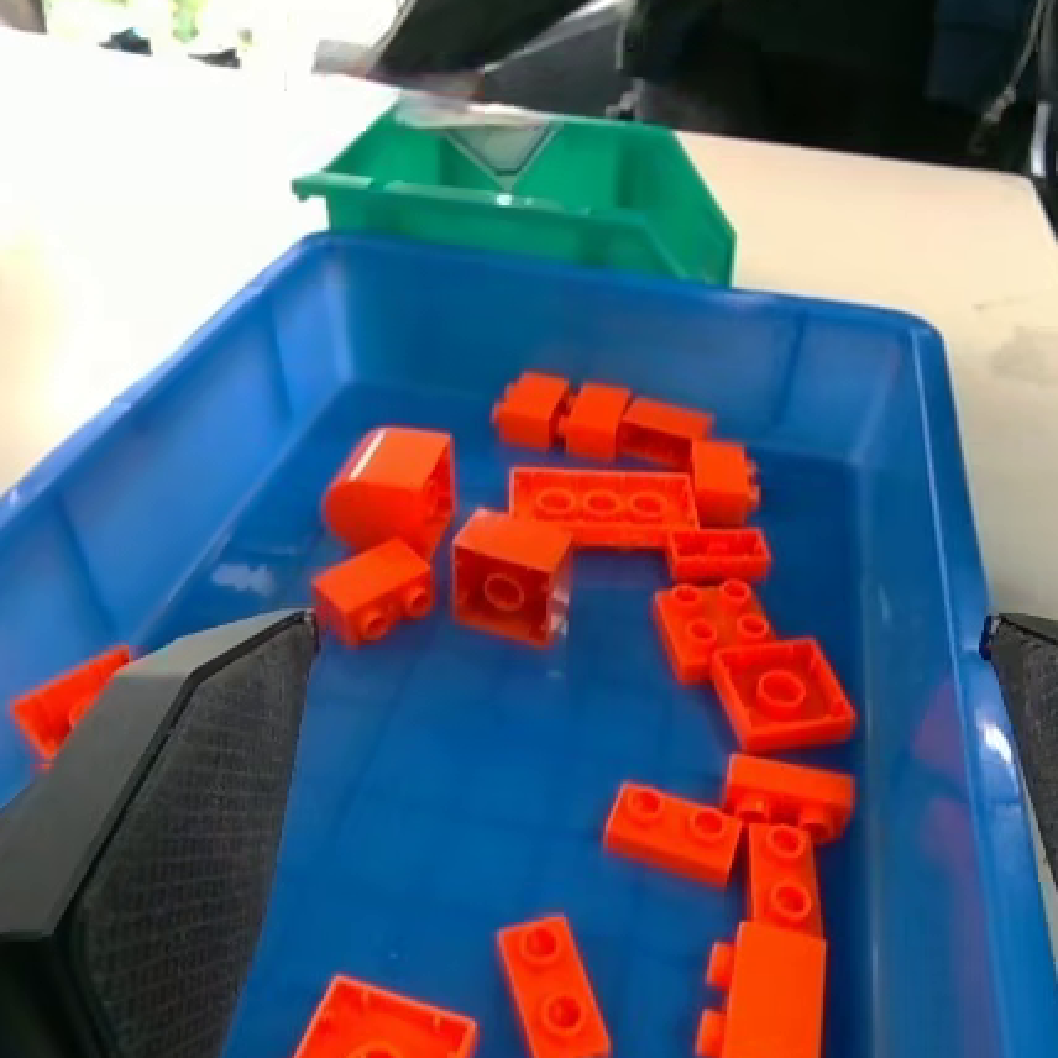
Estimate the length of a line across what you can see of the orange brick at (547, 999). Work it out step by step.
Real size ≈ 1.5 cm
Edge pixels: (518, 1009), (589, 987)
Apparent size = √((589 − 518)² + (1009 − 987)²) = 74 px
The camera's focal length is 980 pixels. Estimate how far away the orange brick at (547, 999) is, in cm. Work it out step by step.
Depth = focal length × real size ÷ apparent size = 980 × 1.5 ÷ 74 = 19.9 cm
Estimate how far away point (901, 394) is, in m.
0.32
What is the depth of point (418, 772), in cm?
24.5
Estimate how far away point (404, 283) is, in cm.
36.0
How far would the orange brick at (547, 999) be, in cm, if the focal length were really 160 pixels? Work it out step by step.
Depth = focal length × real size ÷ apparent size = 160 × 1.5 ÷ 74 = 3.2 cm
